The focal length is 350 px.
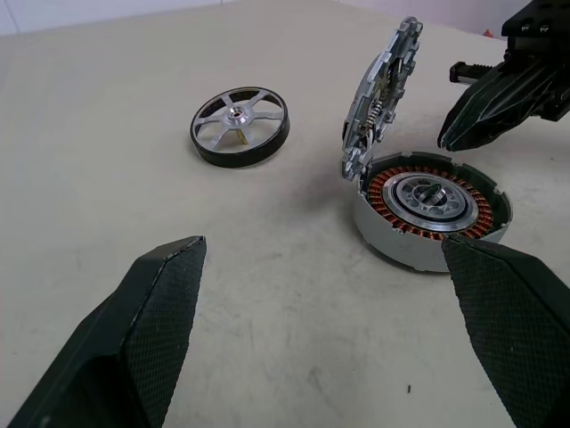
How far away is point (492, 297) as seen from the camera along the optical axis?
79 millimetres

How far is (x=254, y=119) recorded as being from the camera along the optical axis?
27.6 cm

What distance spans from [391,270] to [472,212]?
5.5cm

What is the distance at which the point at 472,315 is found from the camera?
8.7 cm

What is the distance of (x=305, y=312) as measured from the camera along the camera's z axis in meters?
0.174

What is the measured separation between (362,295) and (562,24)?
0.170 meters

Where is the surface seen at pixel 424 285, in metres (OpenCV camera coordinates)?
(0.076, 0.037, 0.188)

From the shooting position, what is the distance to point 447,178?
0.714 feet

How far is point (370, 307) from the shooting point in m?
0.178

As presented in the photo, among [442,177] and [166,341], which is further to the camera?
[442,177]

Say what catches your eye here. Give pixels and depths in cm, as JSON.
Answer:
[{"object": "lid", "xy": [383, 99], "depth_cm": 17.7}, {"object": "spoked rotor", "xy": [241, 127], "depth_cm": 26.7}]

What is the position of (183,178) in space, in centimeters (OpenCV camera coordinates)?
(-7.0, -2.6, 24.6)

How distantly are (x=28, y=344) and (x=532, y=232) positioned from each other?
0.270m

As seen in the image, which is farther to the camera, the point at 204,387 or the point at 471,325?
the point at 204,387

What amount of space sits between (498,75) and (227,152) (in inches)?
7.09

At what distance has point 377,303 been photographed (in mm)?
180

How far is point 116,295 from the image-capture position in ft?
0.219

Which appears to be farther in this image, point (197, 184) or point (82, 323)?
point (197, 184)
